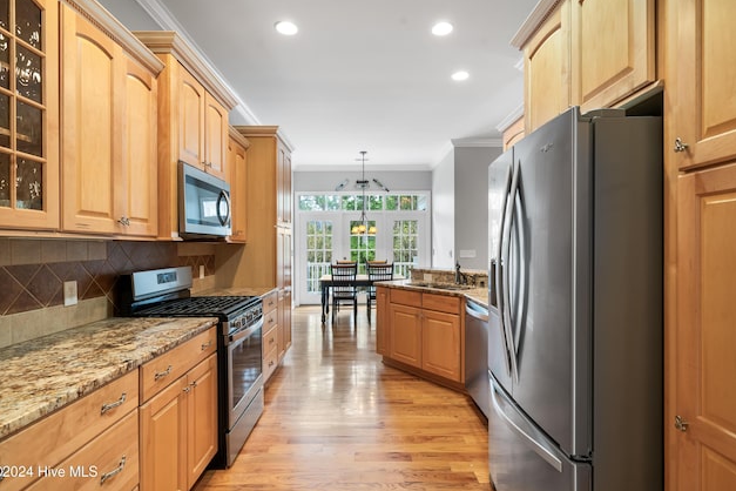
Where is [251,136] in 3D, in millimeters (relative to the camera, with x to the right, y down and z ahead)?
(-1157, -1080, 3649)

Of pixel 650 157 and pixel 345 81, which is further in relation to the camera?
pixel 345 81

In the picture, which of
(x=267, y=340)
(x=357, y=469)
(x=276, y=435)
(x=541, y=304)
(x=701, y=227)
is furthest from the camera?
(x=267, y=340)

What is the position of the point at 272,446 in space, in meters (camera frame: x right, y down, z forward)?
(-0.61, 1.28, 2.35)

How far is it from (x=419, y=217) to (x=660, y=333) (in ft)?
21.4

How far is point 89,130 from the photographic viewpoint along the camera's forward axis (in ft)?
4.89

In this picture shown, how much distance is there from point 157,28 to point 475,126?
385 centimetres

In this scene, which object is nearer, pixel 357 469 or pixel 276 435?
pixel 357 469

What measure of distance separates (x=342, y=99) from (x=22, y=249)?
10.4 feet

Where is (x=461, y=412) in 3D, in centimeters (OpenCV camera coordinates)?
(71, 127, 282)

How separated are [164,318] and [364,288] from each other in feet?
17.0

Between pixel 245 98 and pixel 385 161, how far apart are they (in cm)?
367

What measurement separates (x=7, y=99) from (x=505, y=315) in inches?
76.6

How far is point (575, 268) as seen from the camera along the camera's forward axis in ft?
4.04

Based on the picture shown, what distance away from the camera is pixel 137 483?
1334 millimetres

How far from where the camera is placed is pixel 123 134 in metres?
1.71

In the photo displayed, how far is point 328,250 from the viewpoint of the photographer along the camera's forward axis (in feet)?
25.3

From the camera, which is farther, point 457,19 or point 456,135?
point 456,135

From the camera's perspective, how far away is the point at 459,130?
5.25 m

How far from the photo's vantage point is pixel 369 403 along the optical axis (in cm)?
298

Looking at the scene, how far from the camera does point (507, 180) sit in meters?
1.66

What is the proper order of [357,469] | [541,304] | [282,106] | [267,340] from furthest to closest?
[282,106]
[267,340]
[357,469]
[541,304]

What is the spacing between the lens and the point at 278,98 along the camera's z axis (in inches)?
155
